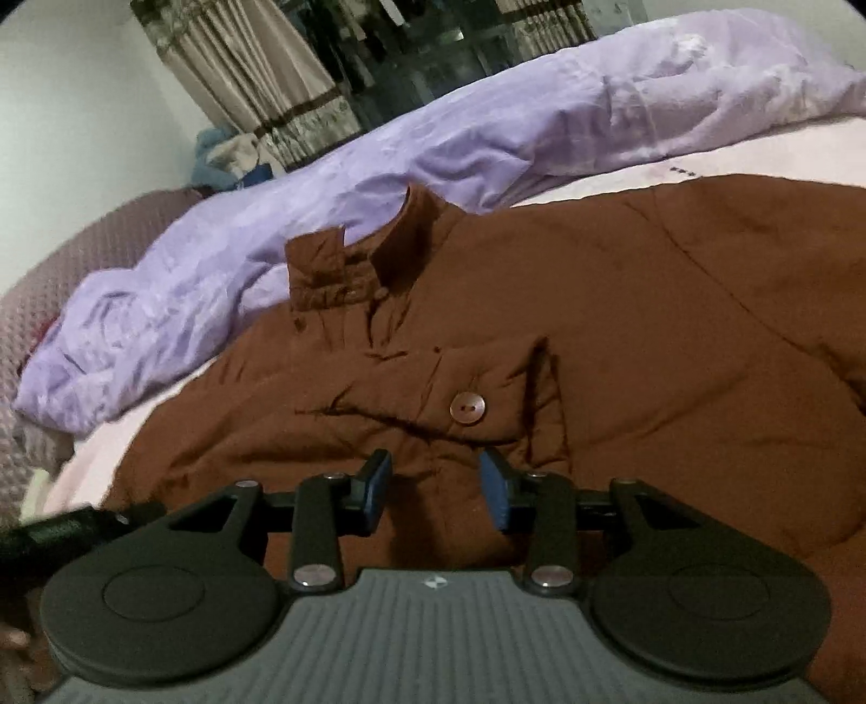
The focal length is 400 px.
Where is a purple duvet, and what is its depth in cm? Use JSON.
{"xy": [487, 135], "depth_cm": 36.9}
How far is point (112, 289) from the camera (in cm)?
78.2
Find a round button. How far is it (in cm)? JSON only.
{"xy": [467, 406], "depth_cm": 17.0}
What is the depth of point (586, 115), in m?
0.32
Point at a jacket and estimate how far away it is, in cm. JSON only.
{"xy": [676, 324], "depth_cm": 15.2}
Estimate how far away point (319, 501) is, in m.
0.08
